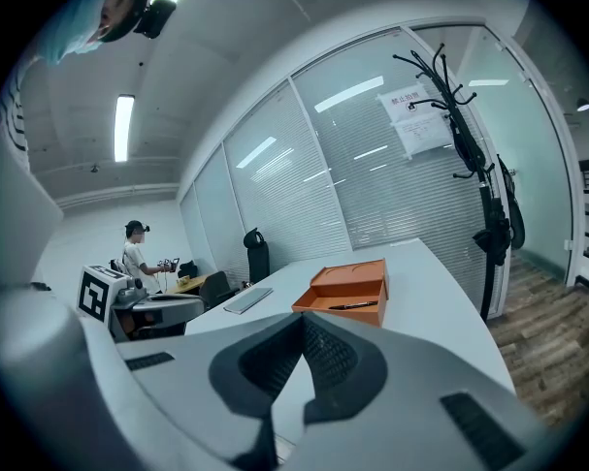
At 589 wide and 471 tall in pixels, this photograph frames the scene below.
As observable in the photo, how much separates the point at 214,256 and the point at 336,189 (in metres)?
2.115

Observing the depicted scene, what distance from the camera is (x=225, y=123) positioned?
1542mm

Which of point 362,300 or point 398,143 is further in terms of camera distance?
point 398,143

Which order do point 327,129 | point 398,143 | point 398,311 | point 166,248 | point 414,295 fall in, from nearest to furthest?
point 398,311 < point 414,295 < point 398,143 < point 327,129 < point 166,248

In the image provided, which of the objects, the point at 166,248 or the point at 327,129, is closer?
the point at 327,129

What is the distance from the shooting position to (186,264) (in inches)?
110.77

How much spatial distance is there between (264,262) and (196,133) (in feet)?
8.563

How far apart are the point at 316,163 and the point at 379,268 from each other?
2.969ft

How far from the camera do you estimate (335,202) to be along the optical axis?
1010mm

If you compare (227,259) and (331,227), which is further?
(227,259)

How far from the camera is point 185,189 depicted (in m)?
2.499

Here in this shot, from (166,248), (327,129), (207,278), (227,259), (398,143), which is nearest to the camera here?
(398,143)

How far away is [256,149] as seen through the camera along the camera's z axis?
132.9 cm

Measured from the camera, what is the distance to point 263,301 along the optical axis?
24.76 inches

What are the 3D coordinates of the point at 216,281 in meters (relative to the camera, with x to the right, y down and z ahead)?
(-1.003, 0.587, 1.729)

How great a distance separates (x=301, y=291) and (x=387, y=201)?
764 millimetres

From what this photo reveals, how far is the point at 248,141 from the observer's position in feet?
4.494

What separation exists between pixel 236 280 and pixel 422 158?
2375mm

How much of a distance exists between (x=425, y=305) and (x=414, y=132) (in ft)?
3.213

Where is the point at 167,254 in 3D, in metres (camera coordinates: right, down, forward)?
(-2.780, 0.397, 2.648)

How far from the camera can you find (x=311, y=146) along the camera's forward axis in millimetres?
1023

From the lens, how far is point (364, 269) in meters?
0.450

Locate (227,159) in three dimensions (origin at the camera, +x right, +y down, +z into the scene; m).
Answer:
(-0.825, -0.932, 1.611)
